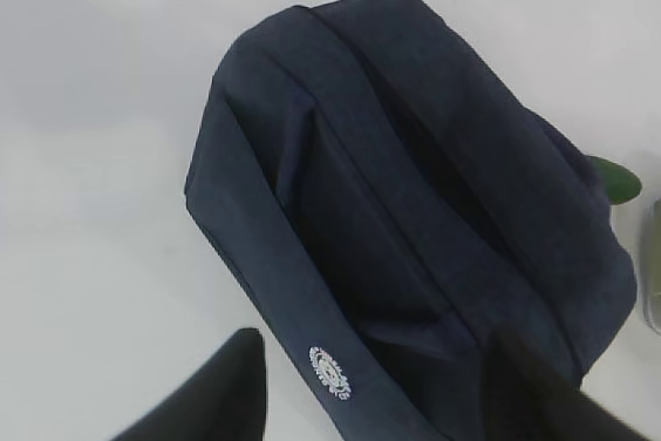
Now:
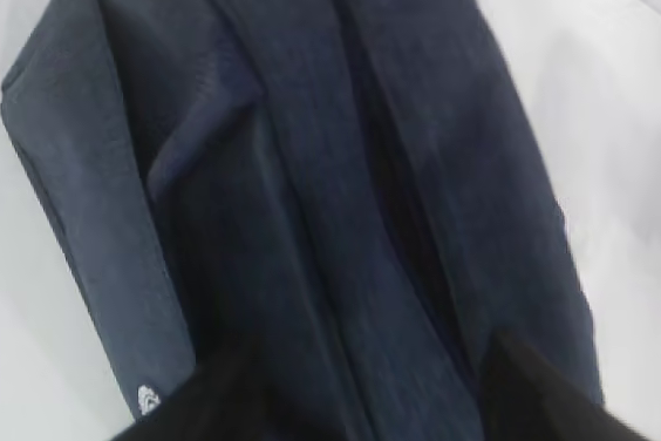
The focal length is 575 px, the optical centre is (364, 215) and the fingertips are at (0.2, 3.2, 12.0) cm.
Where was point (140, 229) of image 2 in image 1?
[280, 228]
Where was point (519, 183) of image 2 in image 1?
[507, 121]
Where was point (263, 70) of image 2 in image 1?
[312, 90]
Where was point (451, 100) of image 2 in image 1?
[446, 86]
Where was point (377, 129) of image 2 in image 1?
[403, 118]
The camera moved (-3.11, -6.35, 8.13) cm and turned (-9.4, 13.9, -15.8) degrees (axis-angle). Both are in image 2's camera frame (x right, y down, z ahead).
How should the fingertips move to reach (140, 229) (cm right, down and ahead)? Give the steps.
Match in image 1: (280, 228)
Lens distortion: small
Without the rotation = (280, 228) rotated by (9.4, -13.9, 15.8) degrees = (142, 86)
Disparity in y = 86 - 229 = -143 px
Pixels from centre = 86 - 215 = -129 px
Depth = (focal length × move down - pixels from centre × move ahead) / disparity = (575 × (-6.35) - (-129) × 8.13) / (-143) = (-3651.25 - (-1048.77)) / (-143) = -2602.48 / (-143) = 18.2 cm
Right of the camera = (x - centre x) × depth / focal length = (140 - 364) × 18.2 / 575 = -7.1 cm
Down from the camera = (y - centre y) × depth / focal length = (229 - 215) × 18.2 / 575 = 0.4 cm
Offset = (right, down, depth) - fingertips = (-7.1, 0.4, 18.2) - (0.2, 3.2, 12.0) = (-7.3, -2.8, 6.2) cm
Is that point where the fingertips would close? no
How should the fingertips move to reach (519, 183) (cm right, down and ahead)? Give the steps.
Match in image 1: (507, 121)
Lens distortion: small
Without the rotation = (507, 121) rotated by (9.4, -13.9, 15.8) degrees = (402, 51)
Disparity in y = 51 - 183 = -132 px
Pixels from centre = 51 - 215 = -164 px
Depth = (focal length × move down - pixels from centre × move ahead) / disparity = (575 × (-6.35) - (-164) × 8.13) / (-132) = (-3651.25 - (-1333.32)) / (-132) = -2317.93 / (-132) = 17.6 cm
Right of the camera = (x - centre x) × depth / focal length = (519 - 364) × 17.6 / 575 = 4.7 cm
Down from the camera = (y - centre y) × depth / focal length = (183 - 215) × 17.6 / 575 = -1.0 cm
Offset = (right, down, depth) - fingertips = (4.7, -1.0, 17.6) - (0.2, 3.2, 12.0) = (4.5, -4.2, 5.6) cm
Is that point where the fingertips would close? no
